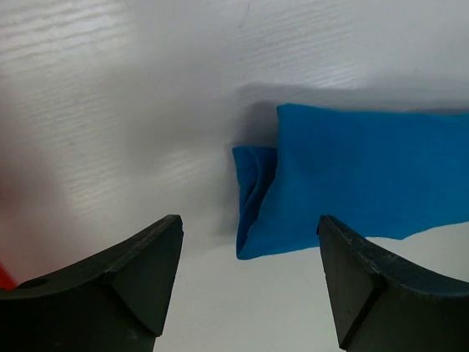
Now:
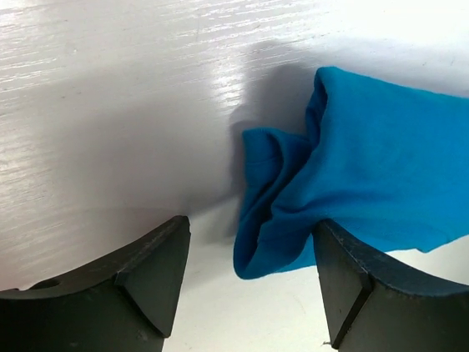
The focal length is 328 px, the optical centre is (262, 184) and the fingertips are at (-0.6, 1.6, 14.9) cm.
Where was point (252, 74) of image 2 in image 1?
[236, 109]
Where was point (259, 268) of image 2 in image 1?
[254, 250]
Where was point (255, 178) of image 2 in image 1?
[243, 179]
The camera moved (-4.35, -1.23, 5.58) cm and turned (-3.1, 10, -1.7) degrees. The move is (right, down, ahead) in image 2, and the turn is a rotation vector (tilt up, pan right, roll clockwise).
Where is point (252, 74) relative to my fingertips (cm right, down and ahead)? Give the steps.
Same point in image 1: (236, 109)
Lens distortion: small
With the camera's turn undone = (236, 109) rotated by (3.1, -10, 1.7) degrees = (179, 86)
Parallax in x = 179 − 252 = -73 px
Pixels from centre = 179 − 262 = -83 px
Depth = (focal length × move right − pixels from centre × move ahead) ÷ parallax = (328 × (-4.35) − (-83) × 5.58) ÷ (-73) = (-1426.8 − (-463.14)) ÷ (-73) = -963.66 ÷ (-73) = 13.2 cm
Right of the camera = (x − centre x) × depth ÷ focal length = (252 − 262) × 13.2 ÷ 328 = -0.4 cm
Down from the camera = (y − centre y) × depth ÷ focal length = (74 − 184) × 13.2 ÷ 328 = -4.4 cm
From the fingertips = (right, down, depth) − fingertips = (-0.4, -4.4, 13.2) − (-0.6, 1.6, 14.9) = (0.2, -6.0, -1.7) cm
Would the fingertips close on that exact spot? no
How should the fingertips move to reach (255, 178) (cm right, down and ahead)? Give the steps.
Same point in image 1: (243, 179)
Lens distortion: small
With the camera's turn undone = (243, 179) rotated by (3.1, -10, 1.7) degrees = (185, 159)
Parallax in x = 185 − 255 = -70 px
Pixels from centre = 185 − 262 = -77 px
Depth = (focal length × move right − pixels from centre × move ahead) ÷ parallax = (328 × (-4.35) − (-77) × 5.58) ÷ (-70) = (-1426.8 − (-429.66)) ÷ (-70) = -997.14 ÷ (-70) = 14.2 cm
Right of the camera = (x − centre x) × depth ÷ focal length = (255 − 262) × 14.2 ÷ 328 = -0.3 cm
Down from the camera = (y − centre y) × depth ÷ focal length = (178 − 184) × 14.2 ÷ 328 = -0.3 cm
From the fingertips = (right, down, depth) − fingertips = (-0.3, -0.3, 14.2) − (-0.6, 1.6, 14.9) = (0.3, -1.9, -0.7) cm
Would the fingertips close on that exact spot? maybe
